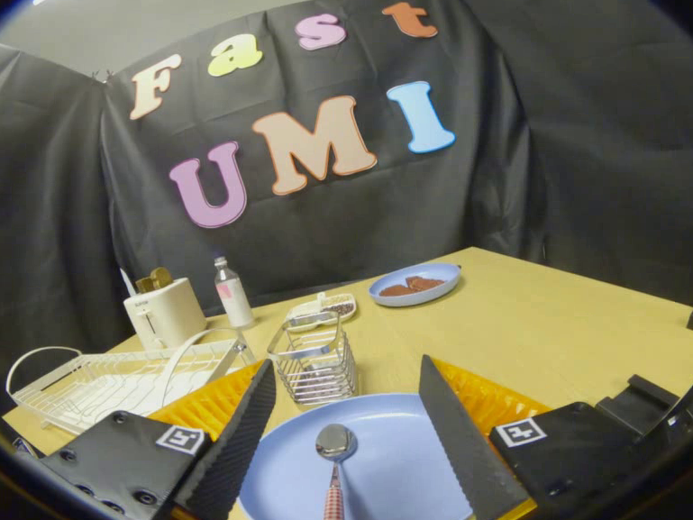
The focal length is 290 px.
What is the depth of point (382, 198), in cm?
93.3
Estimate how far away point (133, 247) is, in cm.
92.2
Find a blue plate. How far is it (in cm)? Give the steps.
Location: (441, 271)
Edge pixels: (370, 296), (460, 273)
Apparent size = sqrt((460 - 370)^2 + (296 - 273)^2) = 93 px
Real size: about 19.2 cm
Depth = focal length * real size / apparent size = 290 * 19.2 / 93 = 59.9 cm
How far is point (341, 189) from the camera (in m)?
0.945
